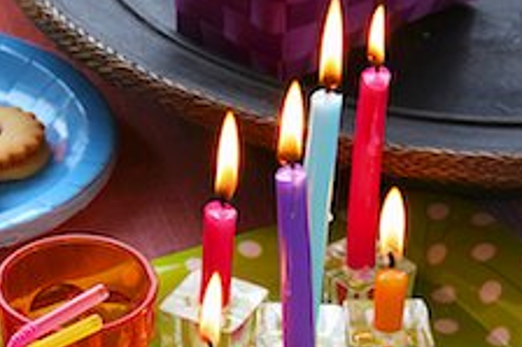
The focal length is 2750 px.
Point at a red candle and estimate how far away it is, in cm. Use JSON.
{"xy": [369, 150], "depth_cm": 125.1}
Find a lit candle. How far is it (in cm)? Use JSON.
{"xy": [294, 259], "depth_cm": 117.6}
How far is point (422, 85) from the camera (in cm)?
143.3
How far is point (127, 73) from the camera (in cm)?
138.8
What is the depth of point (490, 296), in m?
1.34
